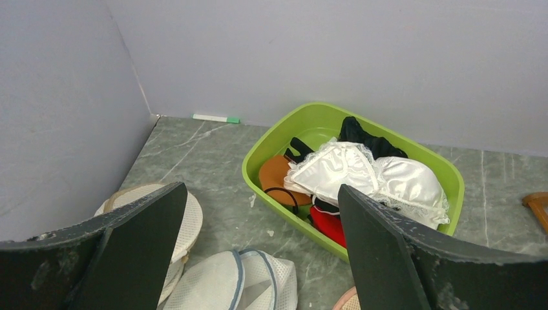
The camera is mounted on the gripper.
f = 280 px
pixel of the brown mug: Not in the image
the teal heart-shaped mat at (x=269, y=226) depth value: Not in view
